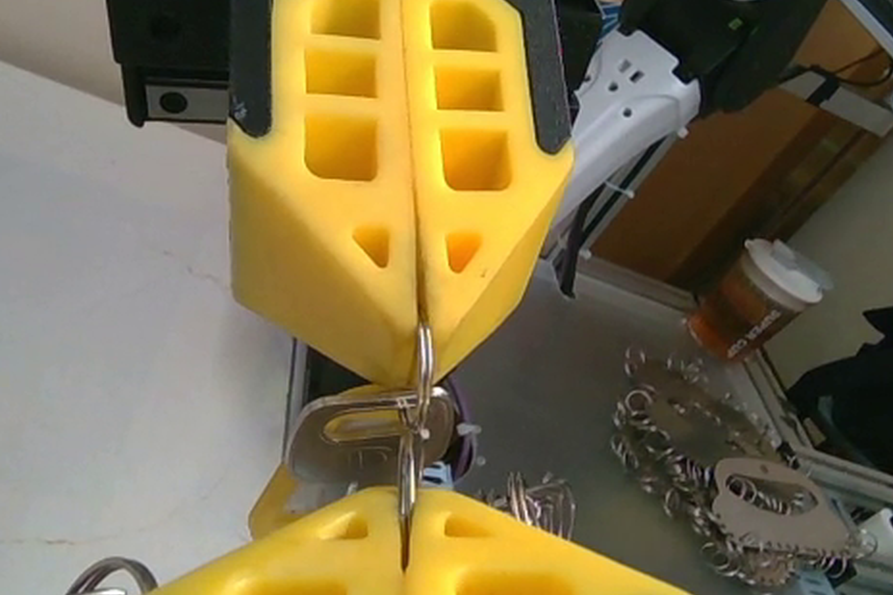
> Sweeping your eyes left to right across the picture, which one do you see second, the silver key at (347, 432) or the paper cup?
the paper cup
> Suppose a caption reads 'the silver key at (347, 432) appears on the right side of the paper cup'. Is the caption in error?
yes
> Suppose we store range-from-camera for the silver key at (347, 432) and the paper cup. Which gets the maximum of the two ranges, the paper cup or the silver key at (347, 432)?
the paper cup
